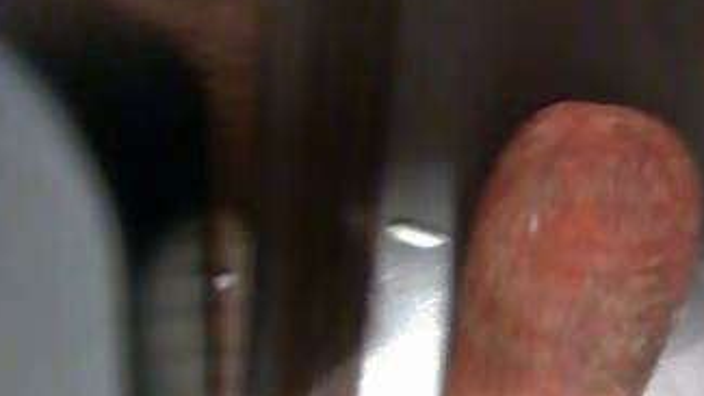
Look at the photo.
depth of the spot at pixel (74, 310)	11.3cm.
the spot at pixel (265, 249) camera distance	10.4cm.
camera range to the spot at pixel (546, 280)	8.6cm.
